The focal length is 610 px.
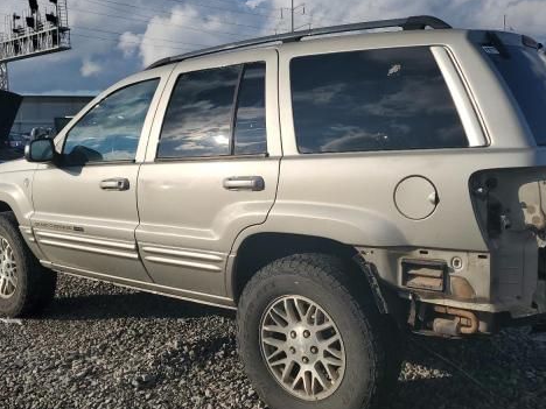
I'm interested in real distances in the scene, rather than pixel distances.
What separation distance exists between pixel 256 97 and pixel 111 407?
1.83 metres

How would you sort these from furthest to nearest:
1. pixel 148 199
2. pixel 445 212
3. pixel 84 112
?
1. pixel 84 112
2. pixel 148 199
3. pixel 445 212

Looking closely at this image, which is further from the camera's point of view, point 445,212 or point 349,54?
point 349,54

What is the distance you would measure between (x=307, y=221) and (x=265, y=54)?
104 cm

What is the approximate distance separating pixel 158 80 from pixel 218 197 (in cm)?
107

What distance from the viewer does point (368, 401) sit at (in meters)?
2.69

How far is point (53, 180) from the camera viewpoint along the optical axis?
4.32 metres

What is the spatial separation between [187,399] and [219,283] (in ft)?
2.13

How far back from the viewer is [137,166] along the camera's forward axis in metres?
3.73

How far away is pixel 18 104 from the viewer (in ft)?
30.3

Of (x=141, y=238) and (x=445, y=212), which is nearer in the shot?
(x=445, y=212)

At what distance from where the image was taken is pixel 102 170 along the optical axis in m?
3.96

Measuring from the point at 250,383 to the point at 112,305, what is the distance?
201 cm

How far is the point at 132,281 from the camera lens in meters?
3.97

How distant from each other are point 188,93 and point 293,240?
1196 millimetres

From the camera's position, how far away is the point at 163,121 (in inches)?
146

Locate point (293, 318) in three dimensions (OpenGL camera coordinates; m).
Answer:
(0.10, -0.56, -2.95)

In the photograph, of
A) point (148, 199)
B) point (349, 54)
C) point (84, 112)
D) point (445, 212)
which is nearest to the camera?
point (445, 212)

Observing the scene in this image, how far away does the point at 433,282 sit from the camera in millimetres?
2583

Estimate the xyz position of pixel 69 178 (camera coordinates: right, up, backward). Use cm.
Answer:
(-141, 18, -420)

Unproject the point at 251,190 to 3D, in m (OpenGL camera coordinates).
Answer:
(-0.11, 0.07, -3.11)

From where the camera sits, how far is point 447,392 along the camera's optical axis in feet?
10.7
